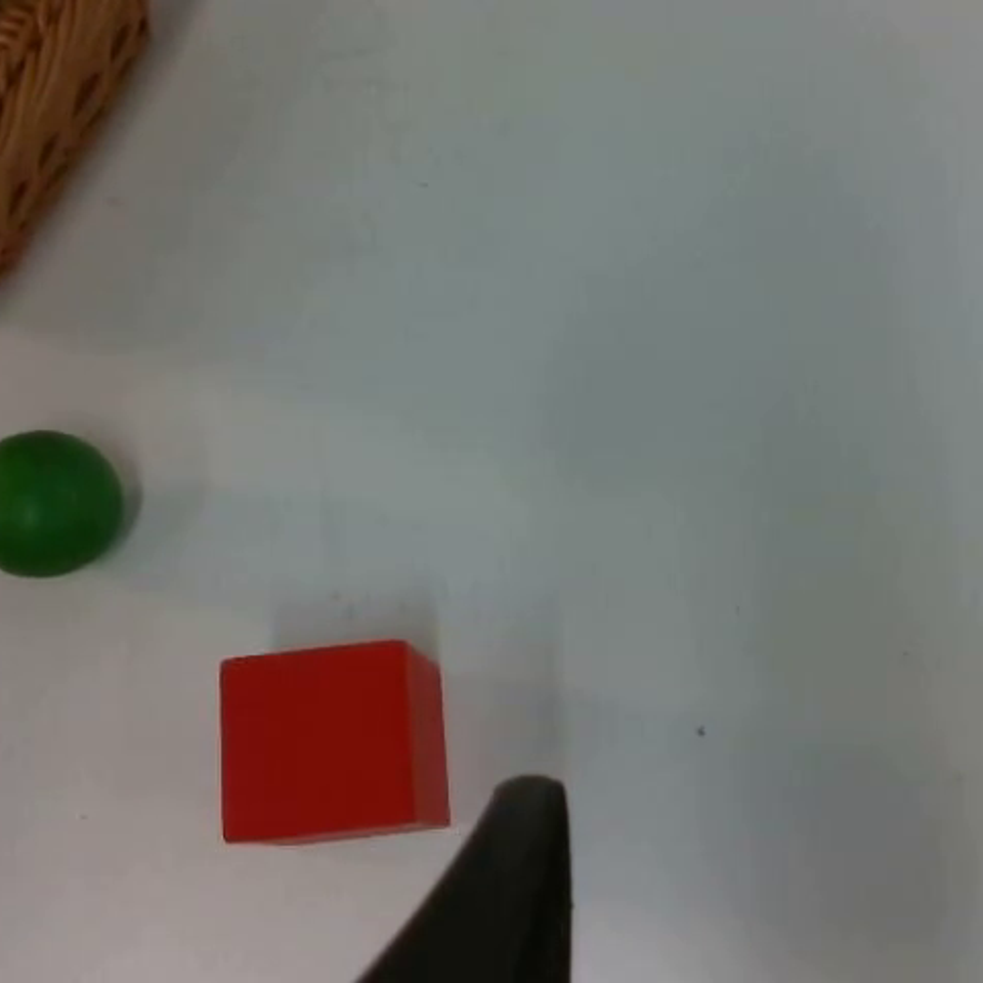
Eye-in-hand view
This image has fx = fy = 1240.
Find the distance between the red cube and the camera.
32.5 cm
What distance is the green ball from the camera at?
36.2 cm
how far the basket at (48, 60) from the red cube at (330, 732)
22.0 cm
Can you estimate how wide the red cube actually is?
6.3 cm
